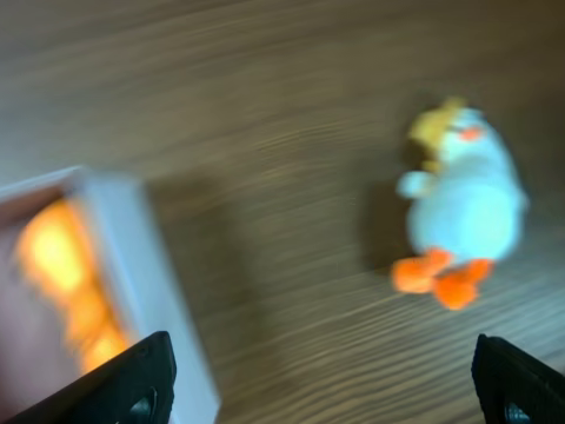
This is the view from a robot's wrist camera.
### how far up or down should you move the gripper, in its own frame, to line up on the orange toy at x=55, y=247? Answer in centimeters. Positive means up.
-4.7

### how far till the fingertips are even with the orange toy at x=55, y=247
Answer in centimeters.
13.1

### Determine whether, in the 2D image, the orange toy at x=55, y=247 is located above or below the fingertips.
above

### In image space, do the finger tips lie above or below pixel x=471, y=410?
above

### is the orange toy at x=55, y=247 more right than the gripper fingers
no

